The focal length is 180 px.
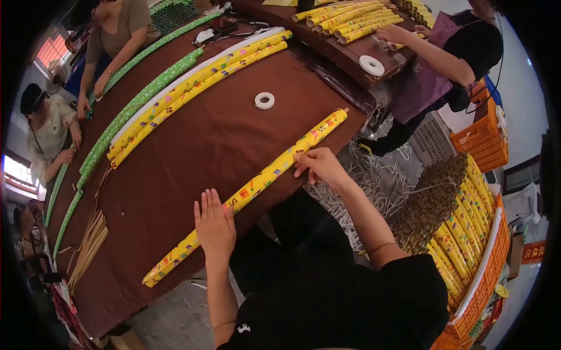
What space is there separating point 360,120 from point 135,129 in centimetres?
65.4

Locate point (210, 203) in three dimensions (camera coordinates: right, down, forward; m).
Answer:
(-0.152, 0.060, 0.366)

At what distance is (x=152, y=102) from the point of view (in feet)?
1.26

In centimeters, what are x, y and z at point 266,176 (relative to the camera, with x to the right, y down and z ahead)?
(-3.0, 0.1, 38.1)

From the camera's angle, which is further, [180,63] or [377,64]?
[180,63]

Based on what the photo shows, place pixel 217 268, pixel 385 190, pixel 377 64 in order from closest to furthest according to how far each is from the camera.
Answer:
1. pixel 217 268
2. pixel 377 64
3. pixel 385 190

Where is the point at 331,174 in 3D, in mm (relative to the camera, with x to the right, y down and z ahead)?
(102, -2, 351)

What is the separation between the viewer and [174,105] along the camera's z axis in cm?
42.3

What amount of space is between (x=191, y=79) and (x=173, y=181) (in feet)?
0.95

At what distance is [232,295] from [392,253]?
0.35 meters

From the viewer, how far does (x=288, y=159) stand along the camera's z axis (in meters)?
0.39

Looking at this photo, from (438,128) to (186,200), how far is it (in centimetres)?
160.8

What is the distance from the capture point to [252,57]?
0.47 meters

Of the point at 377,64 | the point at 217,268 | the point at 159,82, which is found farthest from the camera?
the point at 159,82

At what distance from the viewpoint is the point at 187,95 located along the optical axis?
0.43 metres

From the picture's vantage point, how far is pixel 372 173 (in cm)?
119.9

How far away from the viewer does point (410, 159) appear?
1.25m

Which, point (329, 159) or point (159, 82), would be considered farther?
point (159, 82)

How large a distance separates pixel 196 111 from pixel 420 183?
1069 mm

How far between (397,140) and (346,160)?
0.39 m

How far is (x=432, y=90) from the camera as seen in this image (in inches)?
18.66

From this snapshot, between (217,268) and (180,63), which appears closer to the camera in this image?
(217,268)

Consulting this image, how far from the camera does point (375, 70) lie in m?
0.40
